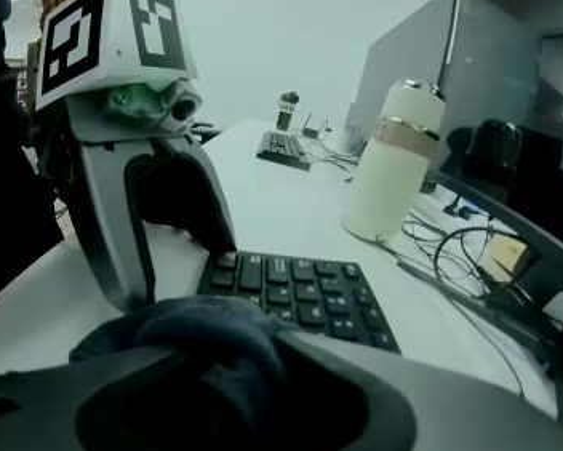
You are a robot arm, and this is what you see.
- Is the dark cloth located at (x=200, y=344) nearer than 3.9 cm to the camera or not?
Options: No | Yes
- No
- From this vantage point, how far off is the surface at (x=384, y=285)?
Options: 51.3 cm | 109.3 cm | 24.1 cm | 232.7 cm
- 24.1 cm
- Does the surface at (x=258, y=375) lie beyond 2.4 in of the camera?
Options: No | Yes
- Yes
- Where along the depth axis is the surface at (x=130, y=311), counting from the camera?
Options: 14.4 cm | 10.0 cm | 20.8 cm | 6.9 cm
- 10.0 cm
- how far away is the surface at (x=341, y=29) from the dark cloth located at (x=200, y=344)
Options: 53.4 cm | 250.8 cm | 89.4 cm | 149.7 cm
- 250.8 cm
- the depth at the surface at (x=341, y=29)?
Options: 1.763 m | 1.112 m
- 1.763 m
